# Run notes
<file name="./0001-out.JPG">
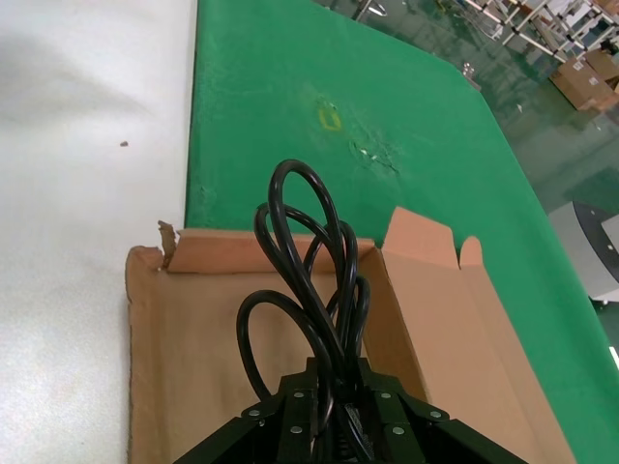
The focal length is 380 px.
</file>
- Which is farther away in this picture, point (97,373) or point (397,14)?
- Point (397,14).
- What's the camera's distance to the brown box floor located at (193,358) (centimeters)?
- 26.8 cm.
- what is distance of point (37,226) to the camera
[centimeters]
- 27.5 cm.
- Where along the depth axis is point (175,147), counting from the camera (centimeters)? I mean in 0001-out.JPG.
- 36.8 cm.
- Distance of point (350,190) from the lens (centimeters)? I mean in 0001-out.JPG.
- 44.7 cm.
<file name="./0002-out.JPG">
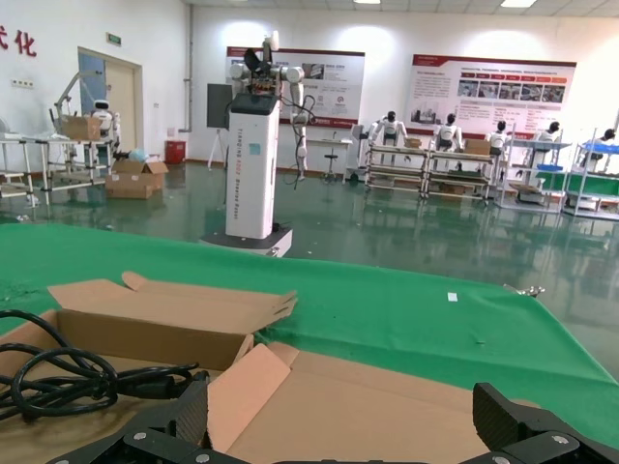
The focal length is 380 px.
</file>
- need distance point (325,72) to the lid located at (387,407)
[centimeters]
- 661.7 cm.
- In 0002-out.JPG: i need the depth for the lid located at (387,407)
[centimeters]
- 39.1 cm.
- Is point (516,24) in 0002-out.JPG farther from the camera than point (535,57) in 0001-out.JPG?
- Yes.
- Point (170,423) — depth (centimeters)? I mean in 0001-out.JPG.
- 24.1 cm.
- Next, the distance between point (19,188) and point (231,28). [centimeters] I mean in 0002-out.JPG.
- 429.4 cm.
